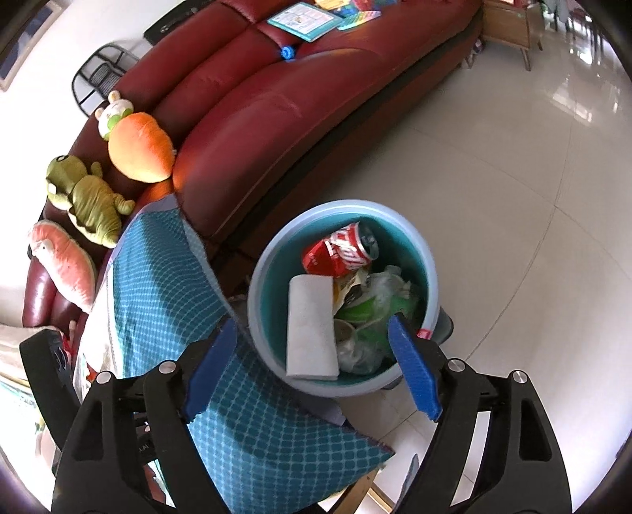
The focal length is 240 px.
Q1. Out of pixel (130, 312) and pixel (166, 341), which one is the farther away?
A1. Pixel (130, 312)

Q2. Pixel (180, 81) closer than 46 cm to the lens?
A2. No

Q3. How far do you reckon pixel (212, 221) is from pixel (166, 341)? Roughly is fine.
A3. 34 cm

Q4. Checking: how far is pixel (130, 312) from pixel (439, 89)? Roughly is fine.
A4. 142 cm

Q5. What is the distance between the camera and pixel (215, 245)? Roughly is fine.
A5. 59 cm

